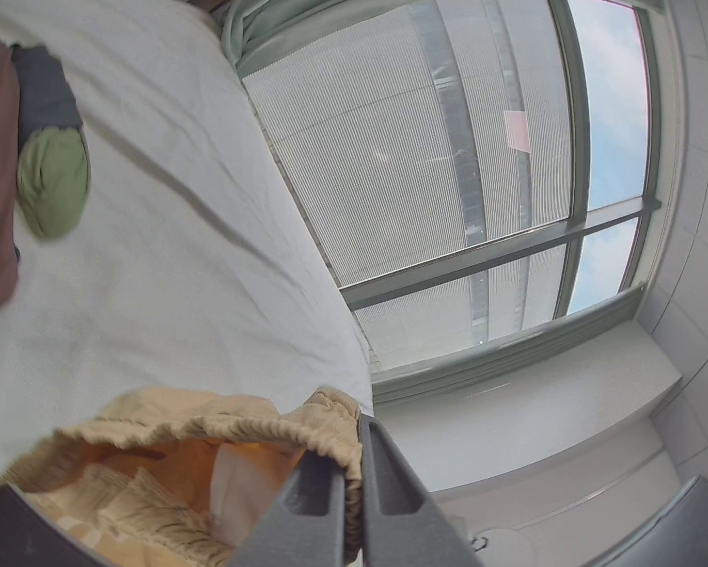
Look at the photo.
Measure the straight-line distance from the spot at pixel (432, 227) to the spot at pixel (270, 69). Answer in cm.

114.1 centimeters

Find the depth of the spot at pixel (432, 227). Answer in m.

1.382 meters

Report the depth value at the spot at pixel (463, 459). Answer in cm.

154.0 centimeters

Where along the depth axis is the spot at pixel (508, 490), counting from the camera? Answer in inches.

52.2 inches

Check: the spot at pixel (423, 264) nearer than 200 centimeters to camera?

Yep

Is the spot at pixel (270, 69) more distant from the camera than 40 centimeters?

Yep

